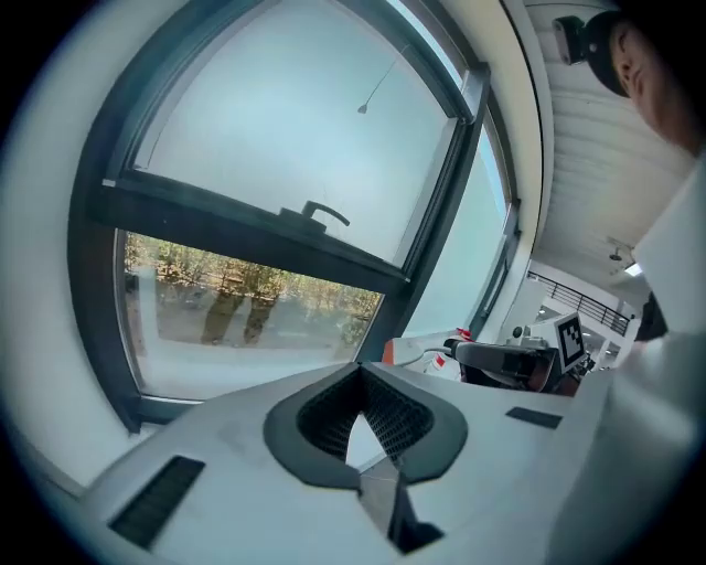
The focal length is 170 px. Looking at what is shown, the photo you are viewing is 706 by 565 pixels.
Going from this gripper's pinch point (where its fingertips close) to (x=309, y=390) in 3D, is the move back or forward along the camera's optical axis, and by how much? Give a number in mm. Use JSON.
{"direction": "back", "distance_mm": 38}

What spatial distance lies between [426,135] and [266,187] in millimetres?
599

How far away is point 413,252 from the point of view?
59.1cm

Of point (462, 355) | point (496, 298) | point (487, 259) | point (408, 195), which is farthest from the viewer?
point (496, 298)

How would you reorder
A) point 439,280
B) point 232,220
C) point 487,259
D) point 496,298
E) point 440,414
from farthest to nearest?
point 496,298, point 487,259, point 439,280, point 232,220, point 440,414

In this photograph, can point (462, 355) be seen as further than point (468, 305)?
No

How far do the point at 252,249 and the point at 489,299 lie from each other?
7.765ft

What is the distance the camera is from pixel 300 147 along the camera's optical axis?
0.304 meters

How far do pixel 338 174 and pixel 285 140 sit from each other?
0.150 metres

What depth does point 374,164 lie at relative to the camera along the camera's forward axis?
16.68 inches

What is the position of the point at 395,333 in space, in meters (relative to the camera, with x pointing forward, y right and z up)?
(0.641, 0.156, -0.205)

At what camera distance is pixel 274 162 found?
29.0 centimetres

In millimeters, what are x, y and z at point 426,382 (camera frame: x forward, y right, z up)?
(75, 36, -52)

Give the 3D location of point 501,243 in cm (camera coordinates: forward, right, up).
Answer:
(159.6, 172.9, 47.0)

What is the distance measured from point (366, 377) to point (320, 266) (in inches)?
13.45

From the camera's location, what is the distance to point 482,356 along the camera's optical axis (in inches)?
5.97

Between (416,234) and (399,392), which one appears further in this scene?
(416,234)

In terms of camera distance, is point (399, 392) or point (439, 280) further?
point (439, 280)

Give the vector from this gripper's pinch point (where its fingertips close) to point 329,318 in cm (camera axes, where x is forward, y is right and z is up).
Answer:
(56.8, -12.0, -9.5)

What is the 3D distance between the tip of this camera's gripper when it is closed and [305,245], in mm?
310

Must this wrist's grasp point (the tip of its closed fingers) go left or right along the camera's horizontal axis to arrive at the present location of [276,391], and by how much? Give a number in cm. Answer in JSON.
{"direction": "left", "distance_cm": 4.7}

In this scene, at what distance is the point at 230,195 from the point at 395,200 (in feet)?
1.543

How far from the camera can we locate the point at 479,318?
178.6 cm

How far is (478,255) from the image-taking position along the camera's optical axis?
1.253 m

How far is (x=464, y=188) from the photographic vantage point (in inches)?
22.55

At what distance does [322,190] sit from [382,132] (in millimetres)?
267

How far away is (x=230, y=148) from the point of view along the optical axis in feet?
0.750
